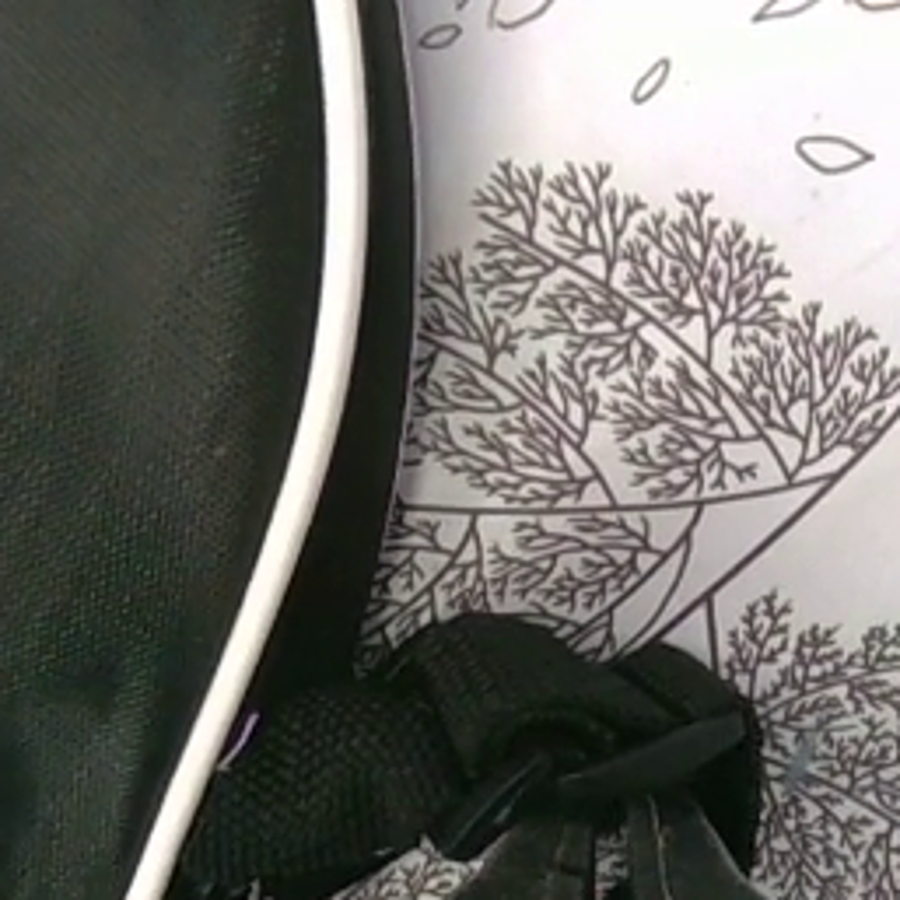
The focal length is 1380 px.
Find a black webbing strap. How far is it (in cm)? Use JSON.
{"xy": [488, 730], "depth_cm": 13.6}
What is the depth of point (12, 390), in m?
0.138
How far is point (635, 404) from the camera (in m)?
0.138
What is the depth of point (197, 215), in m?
0.131
